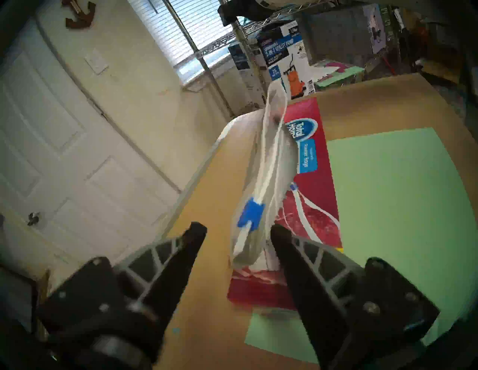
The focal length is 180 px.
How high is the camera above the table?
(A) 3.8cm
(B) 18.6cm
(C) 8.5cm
B
